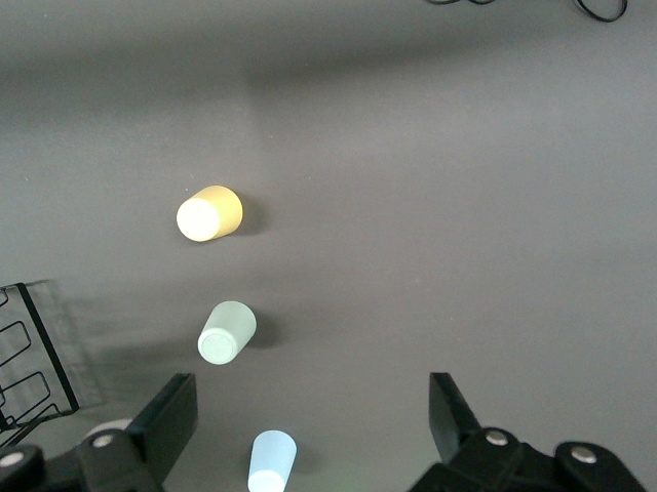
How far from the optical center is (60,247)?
611mm

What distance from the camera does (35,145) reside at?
57.6 cm

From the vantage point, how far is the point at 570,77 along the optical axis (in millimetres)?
547

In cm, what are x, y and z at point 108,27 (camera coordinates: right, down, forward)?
(-30.5, -30.2, 53.8)

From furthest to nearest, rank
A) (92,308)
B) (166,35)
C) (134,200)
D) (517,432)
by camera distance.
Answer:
(517,432) > (92,308) > (134,200) > (166,35)

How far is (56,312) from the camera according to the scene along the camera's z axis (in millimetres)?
636

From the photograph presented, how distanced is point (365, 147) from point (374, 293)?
0.22 metres

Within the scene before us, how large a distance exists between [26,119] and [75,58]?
4.57 inches

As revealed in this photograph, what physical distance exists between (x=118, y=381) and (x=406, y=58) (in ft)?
2.24

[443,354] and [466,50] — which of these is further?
[443,354]

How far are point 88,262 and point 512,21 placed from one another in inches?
28.05

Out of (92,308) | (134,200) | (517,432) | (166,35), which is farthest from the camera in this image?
(517,432)

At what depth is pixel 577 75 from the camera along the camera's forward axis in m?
0.55

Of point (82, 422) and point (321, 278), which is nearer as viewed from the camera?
point (321, 278)

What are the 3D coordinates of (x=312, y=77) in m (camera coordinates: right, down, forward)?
(-0.026, -0.237, 0.551)

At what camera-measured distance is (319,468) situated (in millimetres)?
701

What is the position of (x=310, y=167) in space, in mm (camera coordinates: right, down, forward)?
(-30, -117, 579)

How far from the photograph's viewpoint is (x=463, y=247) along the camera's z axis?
1.983 ft

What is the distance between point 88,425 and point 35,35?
24.41 inches

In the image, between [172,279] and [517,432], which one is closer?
[172,279]

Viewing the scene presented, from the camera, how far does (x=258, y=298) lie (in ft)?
2.06

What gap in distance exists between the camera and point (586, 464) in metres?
0.09

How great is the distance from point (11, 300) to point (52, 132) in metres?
0.28
